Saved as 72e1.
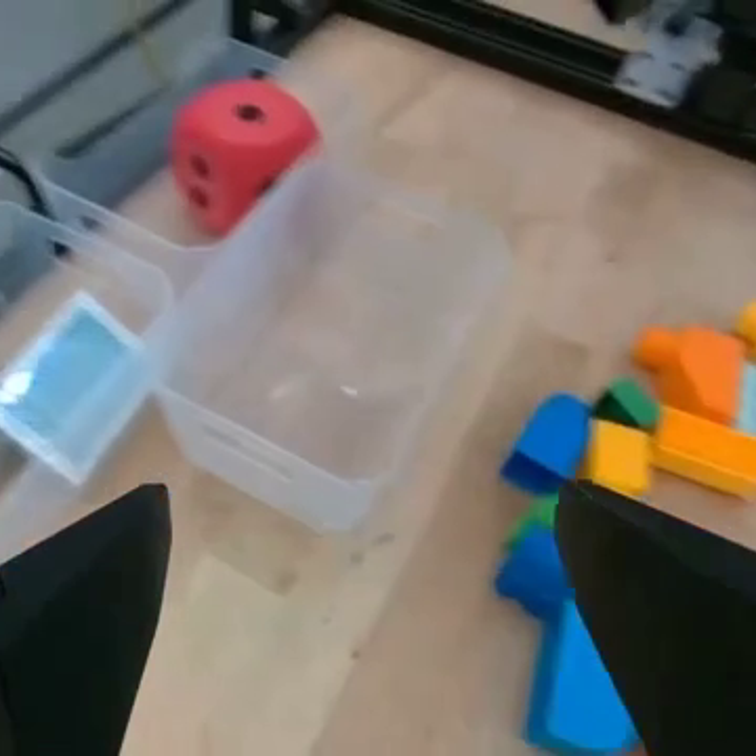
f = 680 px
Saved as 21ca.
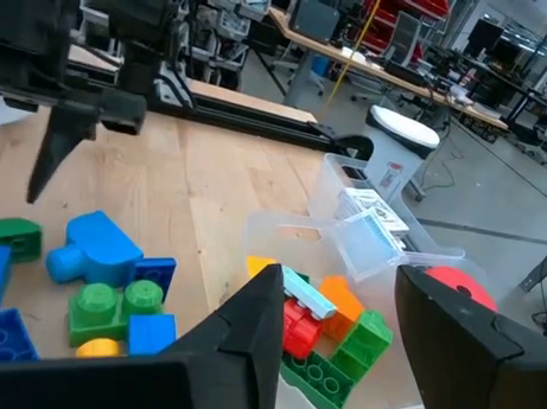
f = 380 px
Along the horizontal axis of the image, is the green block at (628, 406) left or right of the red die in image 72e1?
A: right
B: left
A
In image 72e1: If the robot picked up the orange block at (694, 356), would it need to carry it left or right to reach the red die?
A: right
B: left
B
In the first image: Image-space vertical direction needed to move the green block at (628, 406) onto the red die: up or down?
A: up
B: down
A
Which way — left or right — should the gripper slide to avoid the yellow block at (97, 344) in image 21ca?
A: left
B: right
B
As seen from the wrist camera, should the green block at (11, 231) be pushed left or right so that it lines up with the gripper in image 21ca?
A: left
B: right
B
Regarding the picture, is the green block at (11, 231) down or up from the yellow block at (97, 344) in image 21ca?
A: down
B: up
B
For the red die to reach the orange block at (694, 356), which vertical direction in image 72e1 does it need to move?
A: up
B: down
B
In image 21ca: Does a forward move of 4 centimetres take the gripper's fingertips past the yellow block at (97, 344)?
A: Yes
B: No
B
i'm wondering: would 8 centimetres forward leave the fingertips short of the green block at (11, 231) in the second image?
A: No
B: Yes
B
